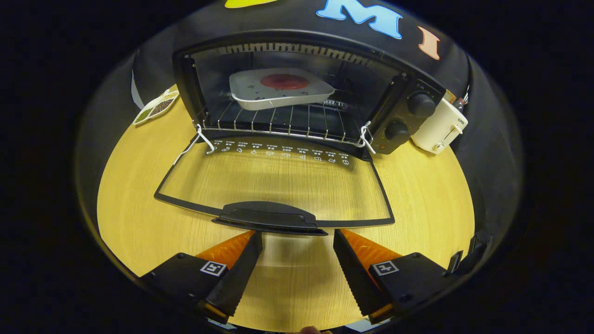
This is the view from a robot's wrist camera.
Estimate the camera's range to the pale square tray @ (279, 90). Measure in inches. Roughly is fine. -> Roughly 8 inches.
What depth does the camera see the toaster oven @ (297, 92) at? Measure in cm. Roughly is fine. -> Roughly 20 centimetres.
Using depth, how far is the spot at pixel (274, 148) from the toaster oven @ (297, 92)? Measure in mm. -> Roughly 107 millimetres.
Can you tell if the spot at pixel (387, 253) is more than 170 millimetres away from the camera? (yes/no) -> No.
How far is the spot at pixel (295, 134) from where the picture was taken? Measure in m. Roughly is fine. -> Roughly 0.19 metres.
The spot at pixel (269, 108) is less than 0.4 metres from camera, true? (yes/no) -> Yes.
